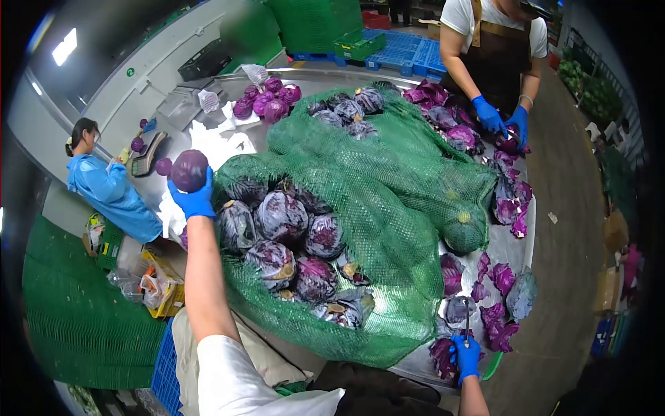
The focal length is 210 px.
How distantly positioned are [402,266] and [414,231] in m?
0.09

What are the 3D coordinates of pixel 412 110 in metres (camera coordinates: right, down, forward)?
(0.348, -0.368, 0.738)

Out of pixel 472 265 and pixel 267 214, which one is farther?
pixel 472 265

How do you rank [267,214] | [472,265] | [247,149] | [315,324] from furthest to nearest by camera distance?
[247,149] → [472,265] → [267,214] → [315,324]

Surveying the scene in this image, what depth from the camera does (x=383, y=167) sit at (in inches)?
21.50

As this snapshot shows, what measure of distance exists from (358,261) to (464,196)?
0.34 m

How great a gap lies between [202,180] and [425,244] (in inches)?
21.75

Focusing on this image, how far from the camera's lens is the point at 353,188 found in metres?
0.48

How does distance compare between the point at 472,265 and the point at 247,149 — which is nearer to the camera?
the point at 472,265

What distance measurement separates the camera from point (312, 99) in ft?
2.48

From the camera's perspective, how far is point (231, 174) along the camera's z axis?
0.52 metres

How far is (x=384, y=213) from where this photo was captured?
18.67 inches

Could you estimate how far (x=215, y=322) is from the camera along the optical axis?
0.26 metres

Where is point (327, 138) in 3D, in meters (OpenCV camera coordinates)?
(0.008, -0.200, 0.638)

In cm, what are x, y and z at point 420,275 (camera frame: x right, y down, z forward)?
(22.8, 17.3, 45.6)

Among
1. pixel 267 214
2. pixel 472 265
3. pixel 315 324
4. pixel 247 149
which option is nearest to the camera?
pixel 315 324

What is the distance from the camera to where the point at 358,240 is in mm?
475

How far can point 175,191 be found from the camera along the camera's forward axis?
399 millimetres

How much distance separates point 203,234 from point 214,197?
21.3cm

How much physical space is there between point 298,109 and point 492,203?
0.75 m

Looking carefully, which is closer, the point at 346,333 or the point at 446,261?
the point at 346,333

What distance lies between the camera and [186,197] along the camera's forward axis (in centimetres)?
39.5

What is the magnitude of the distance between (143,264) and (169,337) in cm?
82.4
